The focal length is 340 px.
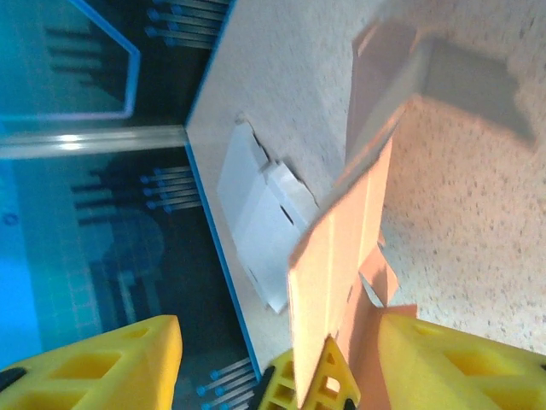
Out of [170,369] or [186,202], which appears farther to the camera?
[186,202]

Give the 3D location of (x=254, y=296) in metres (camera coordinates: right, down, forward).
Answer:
(-0.042, 0.191, 0.724)

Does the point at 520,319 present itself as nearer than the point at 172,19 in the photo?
Yes

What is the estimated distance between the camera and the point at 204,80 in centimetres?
76.3

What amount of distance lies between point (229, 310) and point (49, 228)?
46.4 cm

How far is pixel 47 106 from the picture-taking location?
2.355ft

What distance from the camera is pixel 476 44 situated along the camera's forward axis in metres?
0.275

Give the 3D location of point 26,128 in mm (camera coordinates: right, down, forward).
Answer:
(-569, -183, 757)

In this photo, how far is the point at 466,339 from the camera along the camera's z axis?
7.3 centimetres

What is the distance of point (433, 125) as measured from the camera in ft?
1.045

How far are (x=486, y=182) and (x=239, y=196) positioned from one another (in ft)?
1.461

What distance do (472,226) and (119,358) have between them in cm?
31.8

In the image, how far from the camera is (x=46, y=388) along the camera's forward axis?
2.30 inches

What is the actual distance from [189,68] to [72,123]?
315 mm

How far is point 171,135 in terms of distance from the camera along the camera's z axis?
3.088ft

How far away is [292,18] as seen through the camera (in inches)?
18.37

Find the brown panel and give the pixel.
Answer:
[341,248]

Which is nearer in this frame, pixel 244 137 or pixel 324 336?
pixel 324 336
